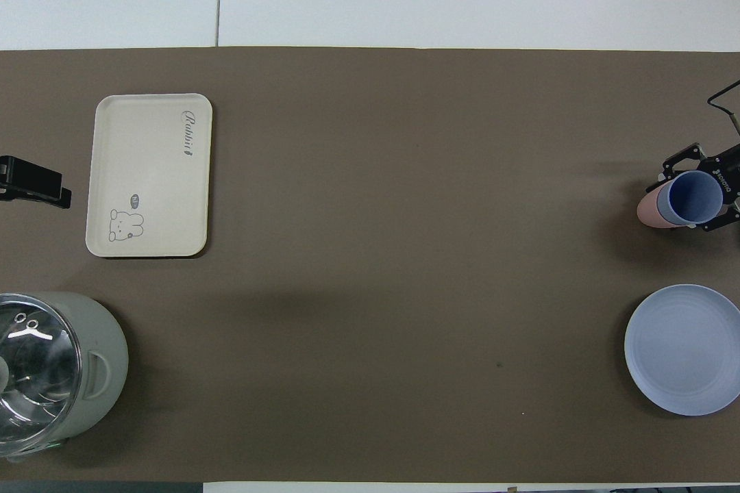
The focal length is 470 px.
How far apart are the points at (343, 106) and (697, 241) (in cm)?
69.6
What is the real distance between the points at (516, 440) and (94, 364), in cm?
69.4
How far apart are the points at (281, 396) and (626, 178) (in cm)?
74.4
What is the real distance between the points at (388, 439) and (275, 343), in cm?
26.3
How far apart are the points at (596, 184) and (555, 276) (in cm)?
19.1
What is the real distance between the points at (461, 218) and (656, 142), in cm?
39.5
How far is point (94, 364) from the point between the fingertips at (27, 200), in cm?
30.9
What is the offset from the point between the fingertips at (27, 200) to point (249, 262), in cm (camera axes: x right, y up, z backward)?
13.4, -8.0, -32.6
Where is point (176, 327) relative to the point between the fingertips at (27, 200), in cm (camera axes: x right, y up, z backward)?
0.9, -19.6, -31.3
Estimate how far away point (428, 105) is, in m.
0.89
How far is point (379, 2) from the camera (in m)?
0.92
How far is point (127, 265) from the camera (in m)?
0.85
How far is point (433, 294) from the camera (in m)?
0.85
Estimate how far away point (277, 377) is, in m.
0.84
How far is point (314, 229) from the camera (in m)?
0.86
